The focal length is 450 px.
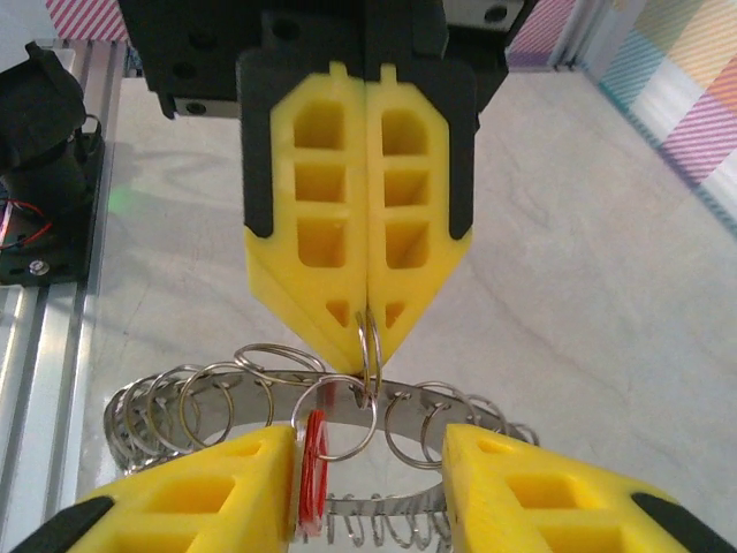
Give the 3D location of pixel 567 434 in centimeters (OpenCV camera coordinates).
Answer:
(16.8, 12.9, 37.0)

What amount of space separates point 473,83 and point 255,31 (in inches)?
2.04

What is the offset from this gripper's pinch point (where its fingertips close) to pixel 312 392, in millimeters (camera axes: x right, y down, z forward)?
(-13, -9, 12)

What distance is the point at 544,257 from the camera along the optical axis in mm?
486

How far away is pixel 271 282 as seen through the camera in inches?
3.68

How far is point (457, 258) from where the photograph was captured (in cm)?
10.2

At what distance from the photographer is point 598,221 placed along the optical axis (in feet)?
1.75

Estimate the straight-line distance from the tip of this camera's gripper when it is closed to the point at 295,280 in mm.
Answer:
38

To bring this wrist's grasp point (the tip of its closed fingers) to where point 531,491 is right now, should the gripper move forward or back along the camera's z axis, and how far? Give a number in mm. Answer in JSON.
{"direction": "back", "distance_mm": 22}

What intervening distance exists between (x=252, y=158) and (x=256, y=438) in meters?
0.05

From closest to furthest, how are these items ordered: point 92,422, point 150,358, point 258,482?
1. point 258,482
2. point 92,422
3. point 150,358

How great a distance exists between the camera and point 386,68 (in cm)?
9.7

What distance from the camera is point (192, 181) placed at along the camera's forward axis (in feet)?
1.59

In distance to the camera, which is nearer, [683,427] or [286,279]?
[286,279]

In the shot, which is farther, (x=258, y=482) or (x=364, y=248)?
(x=364, y=248)

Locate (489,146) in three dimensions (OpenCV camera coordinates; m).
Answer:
(0.166, -0.172, 0.591)

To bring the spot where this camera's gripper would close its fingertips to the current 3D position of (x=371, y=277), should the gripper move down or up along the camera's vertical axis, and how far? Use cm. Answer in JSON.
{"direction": "up", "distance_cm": 3.5}

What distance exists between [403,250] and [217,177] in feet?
1.43

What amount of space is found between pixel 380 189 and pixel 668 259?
53.6cm

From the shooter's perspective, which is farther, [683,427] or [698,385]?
[698,385]

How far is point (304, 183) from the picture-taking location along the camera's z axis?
3.76 inches

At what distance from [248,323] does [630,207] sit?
1.563 ft

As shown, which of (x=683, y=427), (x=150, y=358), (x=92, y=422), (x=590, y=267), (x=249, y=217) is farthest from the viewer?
(x=590, y=267)

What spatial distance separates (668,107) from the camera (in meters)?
0.65

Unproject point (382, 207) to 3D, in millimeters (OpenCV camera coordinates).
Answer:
(4, -15, 97)

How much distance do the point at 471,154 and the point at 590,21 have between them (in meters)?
0.85

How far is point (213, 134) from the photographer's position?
1.756 ft
